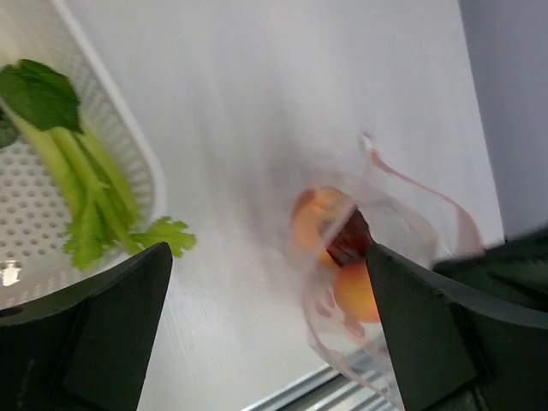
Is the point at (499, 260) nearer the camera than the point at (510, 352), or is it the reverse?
the point at (510, 352)
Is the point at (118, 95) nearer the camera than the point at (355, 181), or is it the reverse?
the point at (118, 95)
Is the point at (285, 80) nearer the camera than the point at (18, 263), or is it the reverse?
the point at (18, 263)
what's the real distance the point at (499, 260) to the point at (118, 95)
around 316 mm
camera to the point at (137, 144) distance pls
around 295 mm
